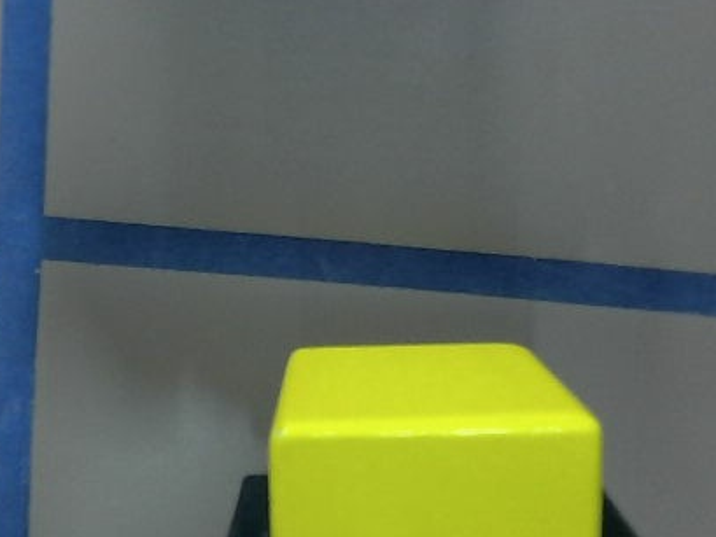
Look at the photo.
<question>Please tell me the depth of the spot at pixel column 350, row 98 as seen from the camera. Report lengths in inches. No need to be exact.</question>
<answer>~7 in</answer>
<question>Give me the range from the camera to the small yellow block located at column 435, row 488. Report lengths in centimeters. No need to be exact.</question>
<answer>~13 cm</answer>
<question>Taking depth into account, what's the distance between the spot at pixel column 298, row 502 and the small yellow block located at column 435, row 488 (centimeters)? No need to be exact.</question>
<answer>~2 cm</answer>
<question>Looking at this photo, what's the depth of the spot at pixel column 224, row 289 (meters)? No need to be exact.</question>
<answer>~0.19 m</answer>
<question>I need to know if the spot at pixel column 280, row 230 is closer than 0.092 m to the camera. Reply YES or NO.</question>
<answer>NO</answer>
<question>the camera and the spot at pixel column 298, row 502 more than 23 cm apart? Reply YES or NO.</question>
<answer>NO</answer>
